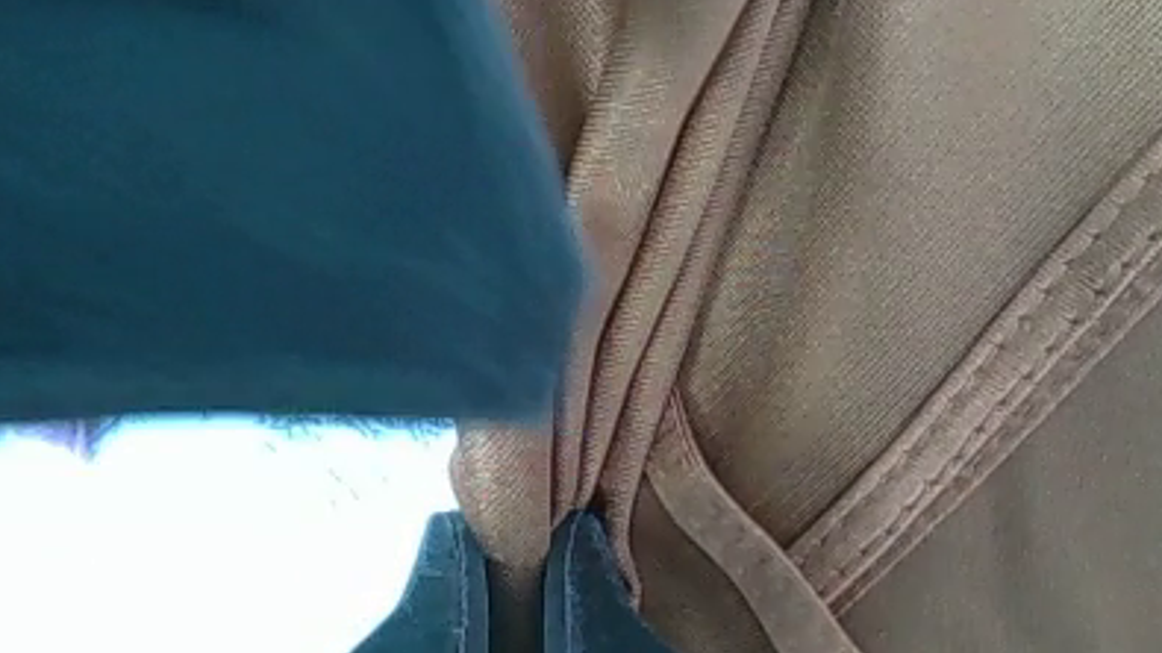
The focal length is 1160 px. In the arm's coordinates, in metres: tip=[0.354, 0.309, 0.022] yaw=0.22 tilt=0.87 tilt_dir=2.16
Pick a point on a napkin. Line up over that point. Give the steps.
Napkin: pixel (1066, 4)
Going straight down, the gripper lands at: (550, 533)
Error right in the image ≈ 0.062 m
Error up in the image ≈ 0.062 m
Image right, in the arm's axes = (cos(yaw), sin(yaw)) = (cos(0.22), sin(0.22)) = (0.976, 0.218)
Image up, in the arm's axes = (-sin(yaw), cos(yaw)) = (-0.218, 0.976)
Move = error right × image right + error up × image up = 0.062 × (0.976, 0.218) + 0.062 × (-0.218, 0.976) = (0.047, 0.074) m
Goal = tip + move = (0.354, 0.309) + (0.047, 0.074) = (0.401, 0.383) m
Length of the move = √(0.047² + 0.074²) = 0.088 m
Lined up before the move (within 0.02 m)? 0.088 ≥ 0.02, so no
